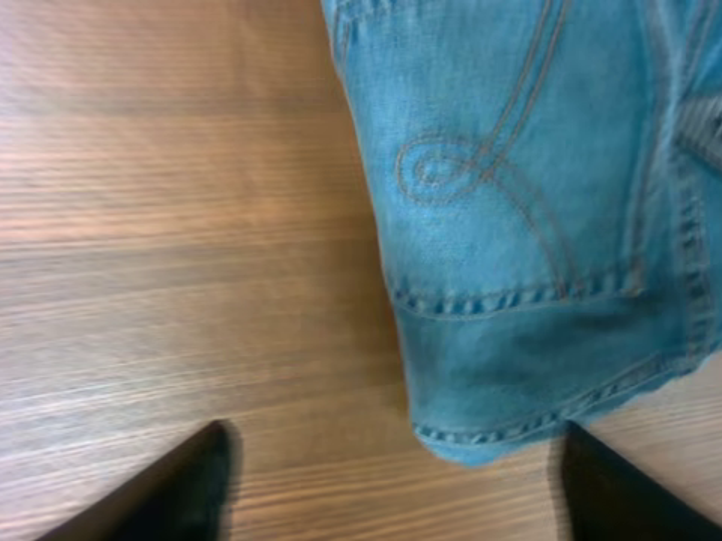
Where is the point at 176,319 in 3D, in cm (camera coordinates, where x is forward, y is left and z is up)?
(21.1, 7.7, -2.1)

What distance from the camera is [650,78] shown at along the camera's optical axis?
0.678 feet

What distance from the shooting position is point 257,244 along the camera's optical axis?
20.8cm

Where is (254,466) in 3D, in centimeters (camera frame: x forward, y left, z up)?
(24.5, 5.2, -9.7)

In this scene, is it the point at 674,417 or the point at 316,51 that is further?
the point at 674,417

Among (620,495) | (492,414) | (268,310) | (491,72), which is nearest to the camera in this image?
(620,495)

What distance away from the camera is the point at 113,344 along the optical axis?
20.9cm

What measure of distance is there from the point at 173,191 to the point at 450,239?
0.113 metres

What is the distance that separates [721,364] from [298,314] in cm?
27.5

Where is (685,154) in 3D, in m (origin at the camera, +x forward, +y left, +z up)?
(0.216, -0.152, 0.055)

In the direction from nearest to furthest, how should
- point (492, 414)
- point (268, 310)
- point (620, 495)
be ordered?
point (620, 495)
point (268, 310)
point (492, 414)

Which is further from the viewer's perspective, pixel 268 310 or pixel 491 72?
pixel 268 310

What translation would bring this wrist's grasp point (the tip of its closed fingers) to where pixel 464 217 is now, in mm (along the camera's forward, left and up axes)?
(114, -38, 57)

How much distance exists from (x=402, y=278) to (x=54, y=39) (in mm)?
152

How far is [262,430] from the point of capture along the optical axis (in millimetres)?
238

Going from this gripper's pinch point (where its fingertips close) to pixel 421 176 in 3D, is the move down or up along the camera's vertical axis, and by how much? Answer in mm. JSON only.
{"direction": "up", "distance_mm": 73}

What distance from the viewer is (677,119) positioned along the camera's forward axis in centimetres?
20.6

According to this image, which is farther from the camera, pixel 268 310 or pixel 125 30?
pixel 268 310

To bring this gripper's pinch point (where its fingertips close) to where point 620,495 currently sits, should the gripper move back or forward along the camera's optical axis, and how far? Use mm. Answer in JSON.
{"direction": "back", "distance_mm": 31}

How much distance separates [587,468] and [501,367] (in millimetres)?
171

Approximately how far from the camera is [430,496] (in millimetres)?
278

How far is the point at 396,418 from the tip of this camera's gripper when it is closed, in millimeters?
165

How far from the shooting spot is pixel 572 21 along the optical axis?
19.6 centimetres

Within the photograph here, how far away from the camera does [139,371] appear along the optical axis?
0.215 m

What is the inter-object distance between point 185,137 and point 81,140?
3.5cm

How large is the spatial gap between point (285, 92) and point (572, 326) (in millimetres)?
175

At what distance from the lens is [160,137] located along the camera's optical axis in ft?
0.612
